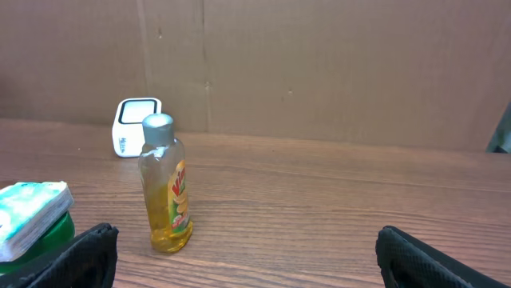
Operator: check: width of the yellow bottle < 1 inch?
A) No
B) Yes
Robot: A)
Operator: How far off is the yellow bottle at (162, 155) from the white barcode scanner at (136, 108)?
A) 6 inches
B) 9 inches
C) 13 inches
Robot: C)
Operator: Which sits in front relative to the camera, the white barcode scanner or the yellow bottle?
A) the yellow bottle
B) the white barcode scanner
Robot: A)
